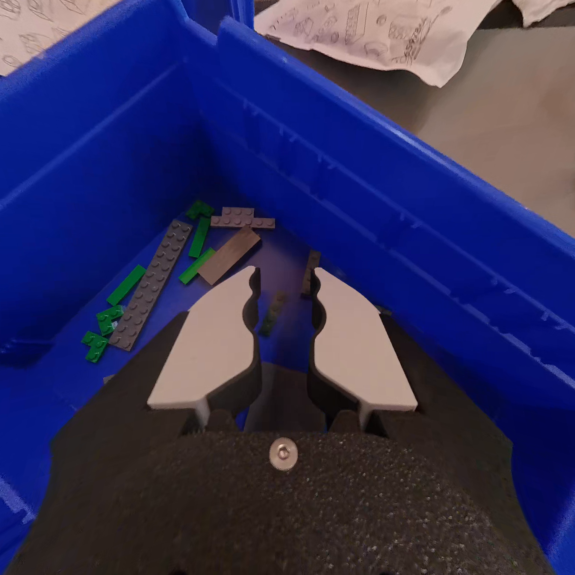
<question>Depth of pixel x=161, y=84 from the viewer?
(A) 6 cm
(B) 26 cm
(C) 3 cm
(D) 12 cm</question>
<answer>(D)</answer>
<question>Would you say pixel x=19, y=88 or pixel x=527, y=59 is farther from the camera?
(A) pixel x=19, y=88
(B) pixel x=527, y=59</question>
<answer>(B)</answer>
<question>Am I right that pixel x=13, y=513 is closer to the camera than pixel x=184, y=101, or not?
(A) No
(B) Yes</question>
<answer>(B)</answer>
